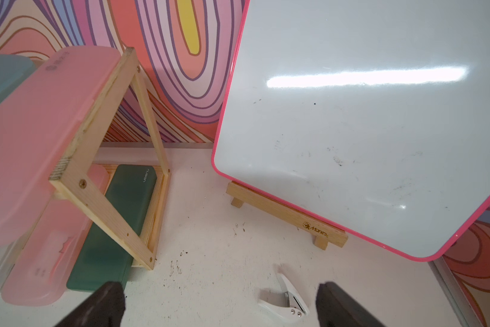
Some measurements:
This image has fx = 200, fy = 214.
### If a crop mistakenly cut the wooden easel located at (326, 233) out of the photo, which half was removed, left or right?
Right

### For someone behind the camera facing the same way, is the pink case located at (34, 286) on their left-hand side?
Yes

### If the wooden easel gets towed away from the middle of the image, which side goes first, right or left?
Right

